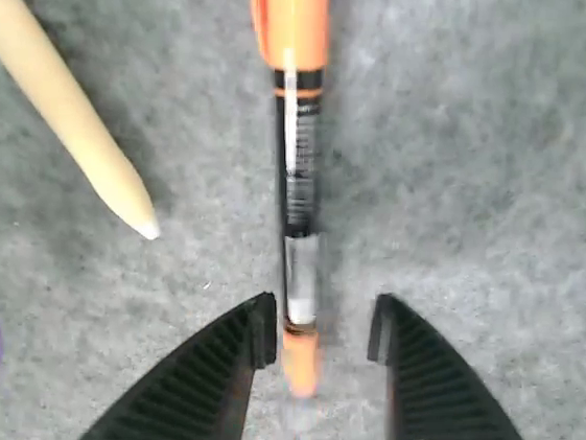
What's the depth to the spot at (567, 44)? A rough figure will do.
11 centimetres or so.
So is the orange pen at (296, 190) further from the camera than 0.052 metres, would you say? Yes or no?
yes
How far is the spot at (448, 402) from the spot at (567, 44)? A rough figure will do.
It comes to 9 centimetres.
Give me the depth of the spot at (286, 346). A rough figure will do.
Close to 15 centimetres.
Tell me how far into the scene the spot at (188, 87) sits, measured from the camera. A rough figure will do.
12 centimetres from the camera.
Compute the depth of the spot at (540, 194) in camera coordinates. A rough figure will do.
13 centimetres or so.
